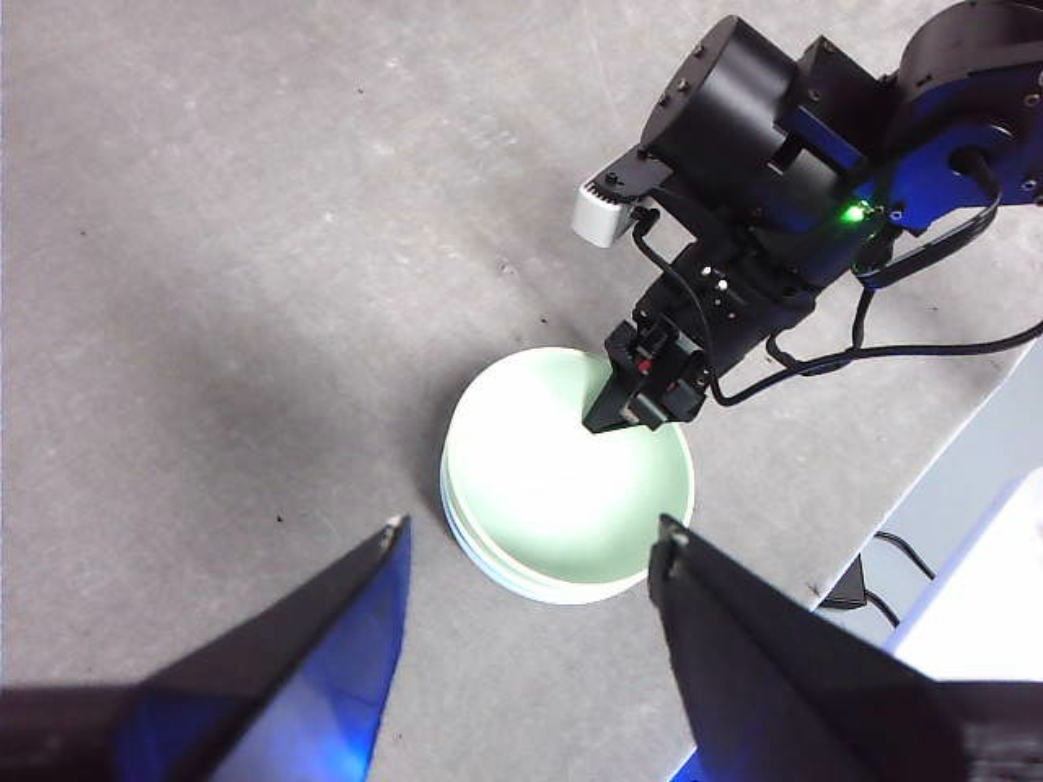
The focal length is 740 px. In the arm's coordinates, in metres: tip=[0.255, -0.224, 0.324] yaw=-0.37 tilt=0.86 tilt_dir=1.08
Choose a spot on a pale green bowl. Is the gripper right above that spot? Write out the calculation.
Pale green bowl: at (551, 504)
Where the gripper would land: (460, 711)
Error right in the picture ≈ 0.047 m
Error up in the picture ≈ 0.108 m
Picture right, in the arm's axes = (cos(yaw), sin(yaw)) = (cos(-0.37), sin(-0.37)) = (0.932, -0.362)
Picture up, in the arm's axes = (-sin(yaw), cos(yaw)) = (0.362, 0.932)
Move = error right · picture right + error up · picture up = 0.047 · (0.932, -0.362) + 0.108 · (0.362, 0.932) = (0.083, 0.084) m
Goal = tip + move = (0.255, -0.224) + (0.083, 0.084) = (0.338, -0.140) m
Length of the move = √(0.083² + 0.084²) = 0.118 m
Lined up (within 0.02 m)? 0.118 ≥ 0.02, so no
